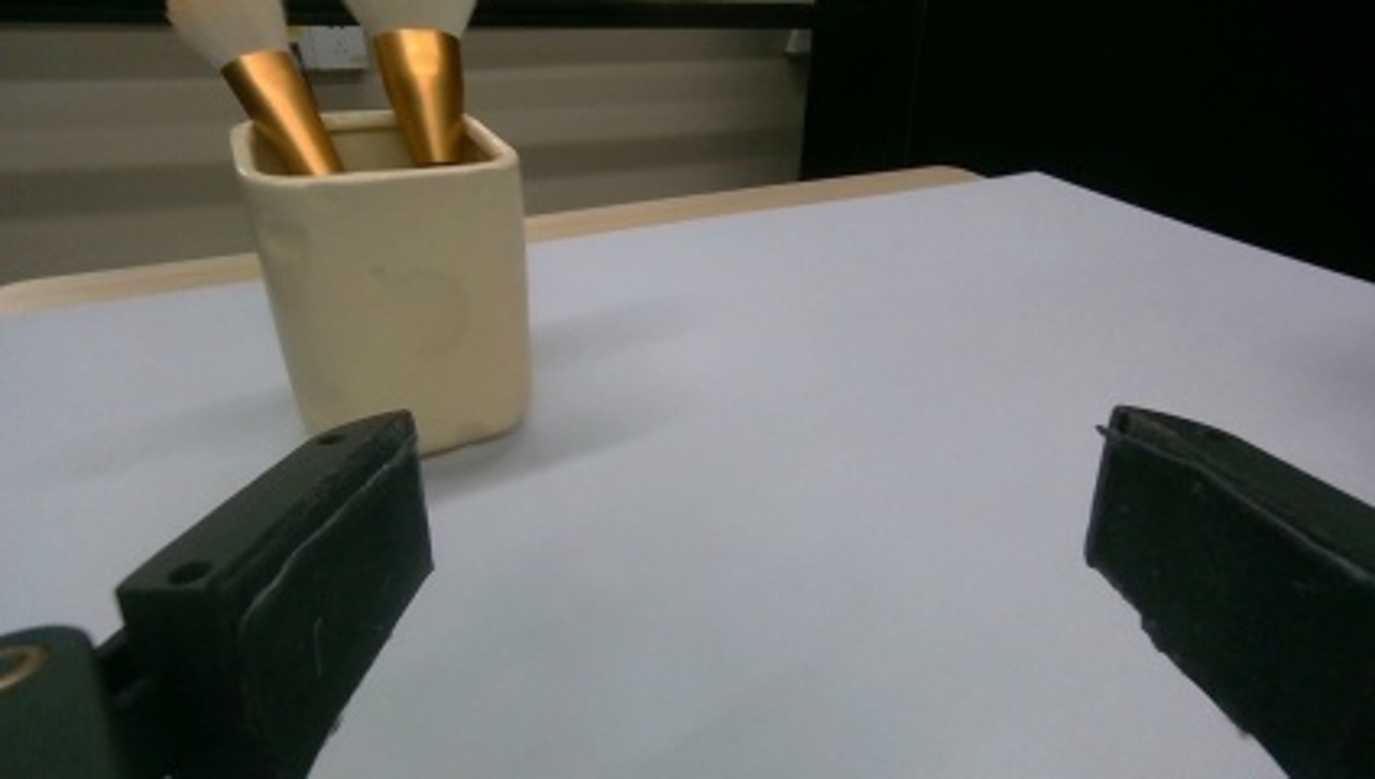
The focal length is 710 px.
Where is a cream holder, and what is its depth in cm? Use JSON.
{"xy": [394, 235], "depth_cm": 21.4}
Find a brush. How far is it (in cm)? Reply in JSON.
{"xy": [231, 30], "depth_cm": 22.6}
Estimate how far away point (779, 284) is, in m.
0.423
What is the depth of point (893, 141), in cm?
153.9
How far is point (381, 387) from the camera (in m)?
0.239
